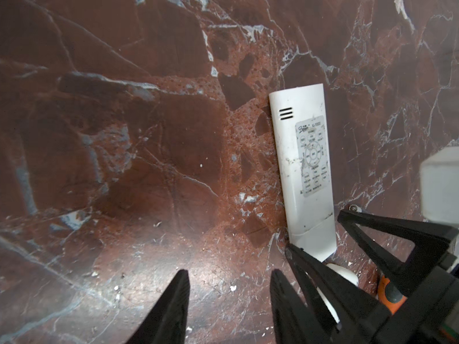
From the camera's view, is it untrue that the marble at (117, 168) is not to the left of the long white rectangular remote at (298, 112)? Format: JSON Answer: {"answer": "yes"}
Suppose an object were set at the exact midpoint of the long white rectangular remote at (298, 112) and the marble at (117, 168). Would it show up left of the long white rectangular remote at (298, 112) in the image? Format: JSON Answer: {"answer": "yes"}
